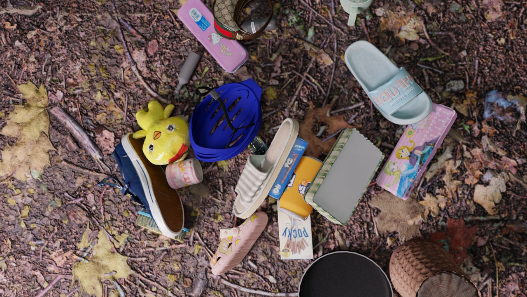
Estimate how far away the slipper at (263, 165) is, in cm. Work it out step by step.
Edge pixels: (287, 118), (236, 216)
Physical size parallel to the image plane ≈ 26.3 cm
Size in pixels = sqrt((287 - 236)^2 + (216 - 118)^2) = 110 px
Focal length ≈ 380 px
Depth = focal length * physical size / size in pixels = 380 * 26.3 / 110 = 90.9 cm
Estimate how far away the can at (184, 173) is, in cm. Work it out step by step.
Edge pixels: (166, 178), (202, 168)
Physical size parallel to the image plane ≈ 9.4 cm
Size in pixels = sqrt((202 - 166)^2 + (178 - 168)^2) = 37 px
Depth = focal length * physical size / size in pixels = 380 * 9.4 / 37 = 96.5 cm
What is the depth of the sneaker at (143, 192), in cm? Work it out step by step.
Edge pixels: (118, 144), (179, 234)
Physical size parallel to the image plane ≈ 27.5 cm
Size in pixels = sqrt((179 - 118)^2 + (234 - 144)^2) = 109 px
Depth = focal length * physical size / size in pixels = 380 * 27.5 / 109 = 95.9 cm
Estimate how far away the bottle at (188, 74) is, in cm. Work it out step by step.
Edge pixels: (195, 53), (175, 93)
Physical size parallel to the image plane ≈ 11.6 cm
Size in pixels = sqrt((195 - 175)^2 + (93 - 53)^2) = 45 px
Depth = focal length * physical size / size in pixels = 380 * 11.6 / 45 = 98.0 cm
